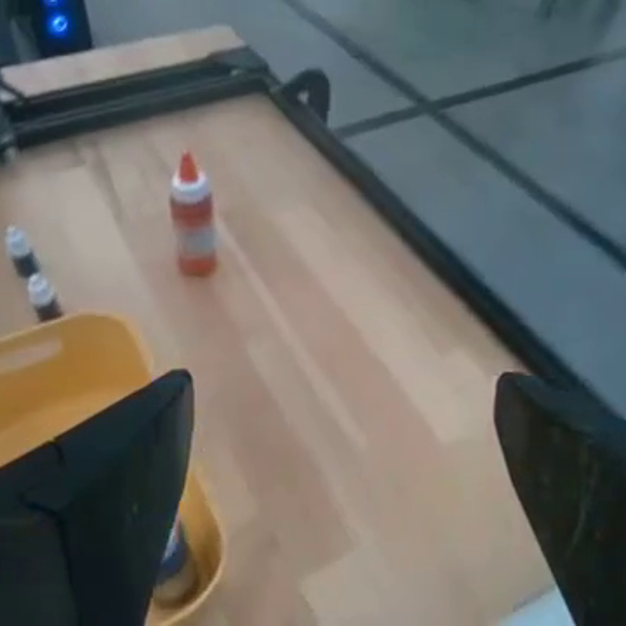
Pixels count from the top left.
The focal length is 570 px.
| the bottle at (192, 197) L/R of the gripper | left |
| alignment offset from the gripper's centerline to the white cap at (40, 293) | left: 215 mm and down: 89 mm |
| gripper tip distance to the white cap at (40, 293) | 413 mm |
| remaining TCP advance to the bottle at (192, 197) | 358 mm |
